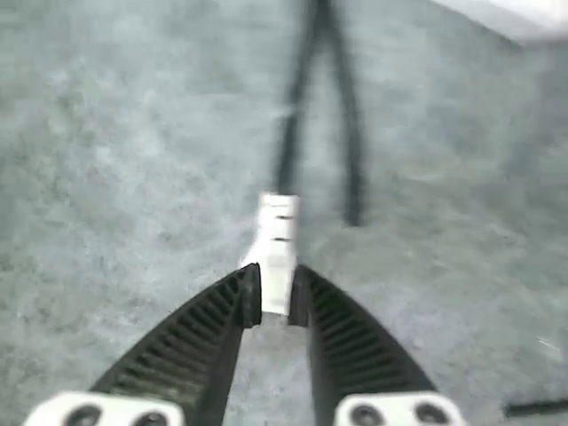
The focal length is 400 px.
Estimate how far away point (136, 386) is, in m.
0.08
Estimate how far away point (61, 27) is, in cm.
11.8
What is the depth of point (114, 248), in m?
0.14
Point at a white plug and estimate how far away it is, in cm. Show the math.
Location: (272, 250)
Edges: (251, 249), (295, 256)
Size in pixels = √((295 − 251)² + (256 − 249)²) = 45 px
Physical size ≈ 1.6 cm
Distance from the camera = focal length × physical size ÷ size in pixels = 400 × 1.6 ÷ 45 = 14.2 cm
